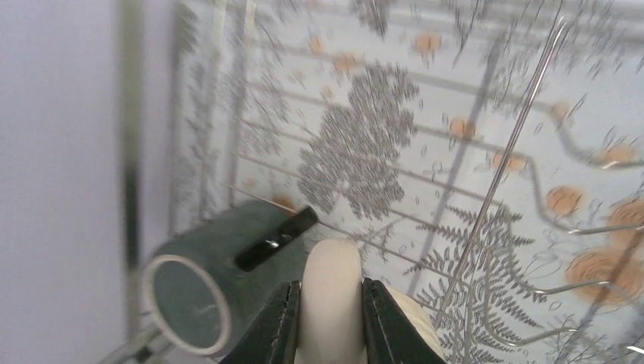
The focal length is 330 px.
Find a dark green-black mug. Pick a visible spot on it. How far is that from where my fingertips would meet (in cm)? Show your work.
Where the fingertips would meet: at (329, 299), depth ≈ 9.5 cm
Dark green-black mug: at (216, 271), depth ≈ 19.8 cm
Ahead = object depth − fingertip depth = 19.8 − 9.5 = 10.3 cm
Right of the fingertips ≈ -6.7 cm
Down from the fingertips ≈ 2.0 cm
Straight-line distance = √(ahead² + right² + down²) = √(10.3² + (-6.7)² + 2.0²) = 12.4 cm
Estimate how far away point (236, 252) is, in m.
0.21
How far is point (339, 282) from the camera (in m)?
0.09
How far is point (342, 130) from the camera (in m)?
0.26
